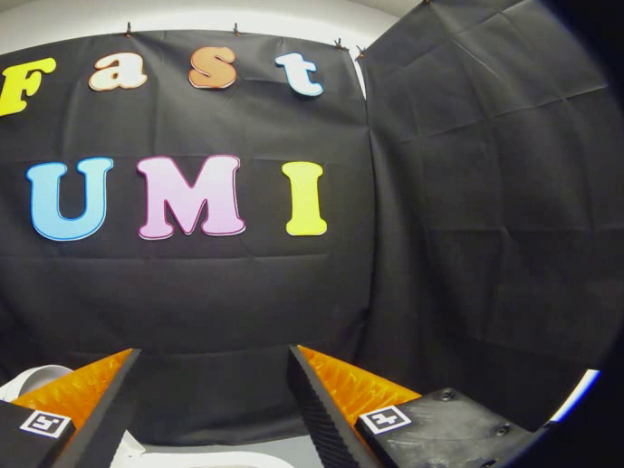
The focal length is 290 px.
Q: What's the 3D distance the surface at 355,304 to the surface at 228,19?
A: 1561 millimeters
Q: What's the 3D distance the surface at 226,10 to the surface at 241,38?
A: 276 millimeters
Q: What's the 3D distance the surface at 280,125 to the surface at 299,117?
A: 101 millimeters
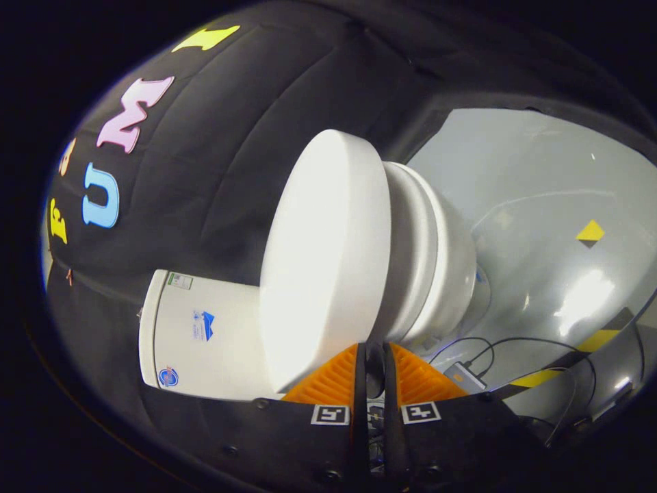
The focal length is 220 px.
Q: What's the 3D distance the tank located at 201,335 to the glossy grey floor located at 544,205?
A: 760 millimeters
Q: What's the 3D distance the surface at 218,184 to the surface at 380,131?
A: 709 millimeters
Q: What's the 3D distance the surface at 543,235 to the surface at 273,112?
A: 867 millimeters
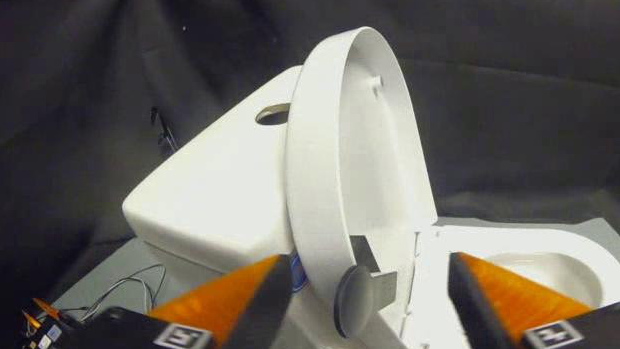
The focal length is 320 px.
Q: What's the 3D distance the surface at 183,23 to the surface at 533,94?
A: 1046 millimeters
Q: What's the 3D distance the surface at 573,121 to the surface at 600,230?
A: 552 millimeters
Q: What's the 3D distance the surface at 307,41 to the surface at 567,0?
A: 710 millimeters
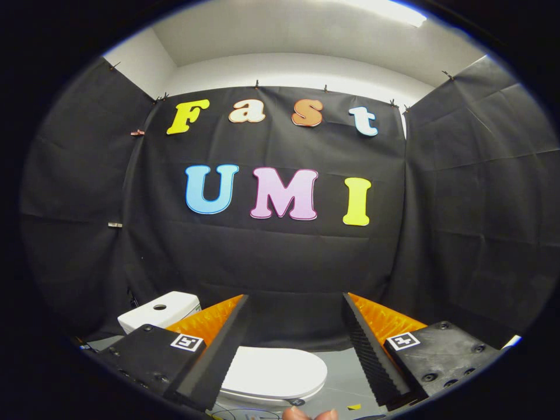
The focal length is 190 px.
Q: What's the 3D distance the surface at 168,225 to the white boxy cistern located at 160,310?
A: 626 millimeters
Q: What's the 3D distance the surface at 335,284 to the surface at 415,98?
A: 1865 millimeters
Q: What's the 3D distance the surface at 148,223 to the surface at 249,189?
A: 704 millimeters
